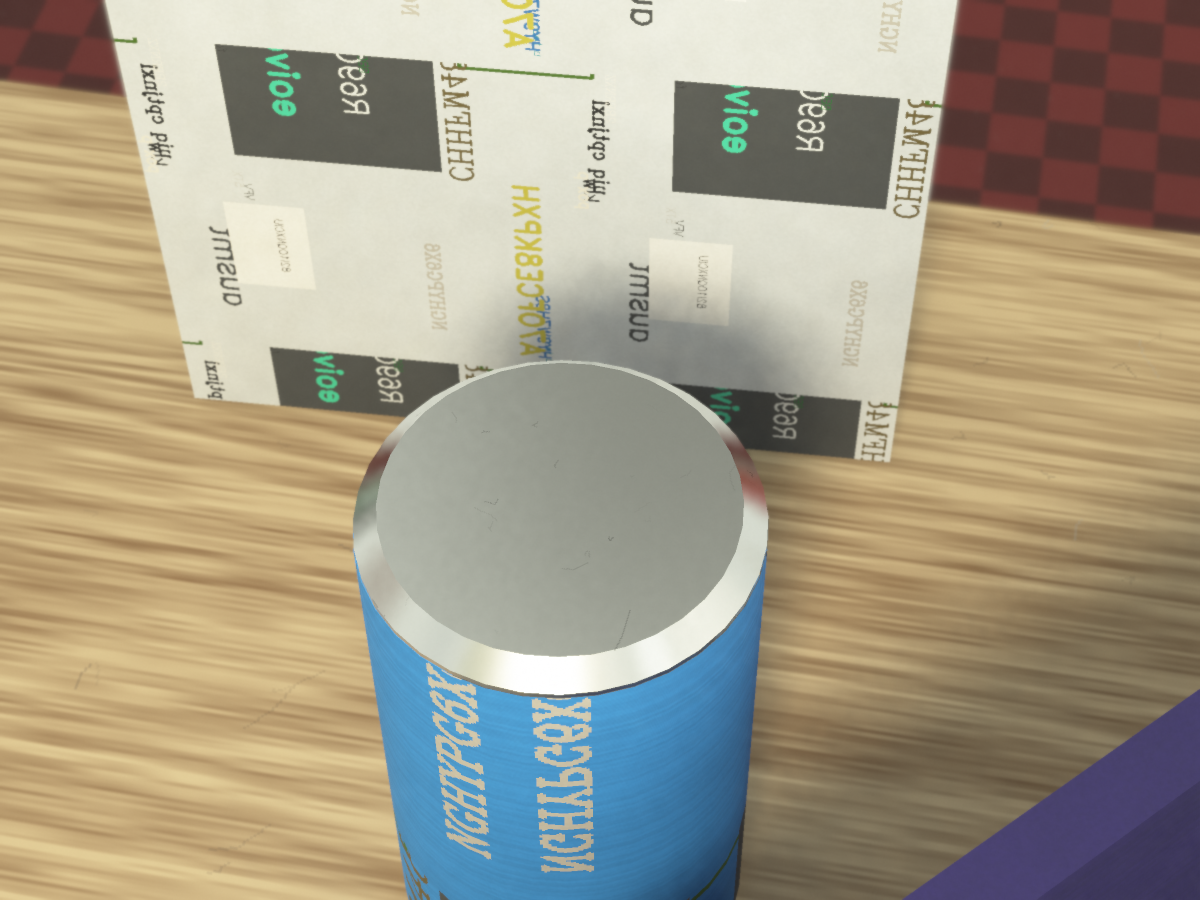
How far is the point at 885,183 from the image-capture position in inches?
18.00

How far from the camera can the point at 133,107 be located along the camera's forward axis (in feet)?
1.531

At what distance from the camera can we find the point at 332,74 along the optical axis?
0.453 metres

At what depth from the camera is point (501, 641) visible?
0.349 metres

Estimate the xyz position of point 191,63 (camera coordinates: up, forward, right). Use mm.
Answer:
(76, 455, -80)

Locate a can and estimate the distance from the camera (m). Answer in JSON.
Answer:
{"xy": [564, 636], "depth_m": 0.349}

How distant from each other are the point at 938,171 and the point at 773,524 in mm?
1172

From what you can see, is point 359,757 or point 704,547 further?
point 359,757

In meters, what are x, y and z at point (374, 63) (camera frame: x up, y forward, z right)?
(0.075, 0.449, -0.044)

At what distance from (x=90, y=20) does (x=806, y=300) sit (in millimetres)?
1373

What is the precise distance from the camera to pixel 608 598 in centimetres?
35.4

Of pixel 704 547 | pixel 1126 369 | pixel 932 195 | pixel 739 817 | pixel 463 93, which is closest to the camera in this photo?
pixel 704 547

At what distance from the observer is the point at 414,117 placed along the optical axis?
45.9 centimetres

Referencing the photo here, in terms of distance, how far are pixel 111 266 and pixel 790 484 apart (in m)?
0.176

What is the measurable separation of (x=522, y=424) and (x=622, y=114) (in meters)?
0.099

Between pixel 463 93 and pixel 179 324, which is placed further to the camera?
pixel 179 324

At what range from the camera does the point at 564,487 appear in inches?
14.45

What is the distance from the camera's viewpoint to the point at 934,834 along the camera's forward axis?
467mm
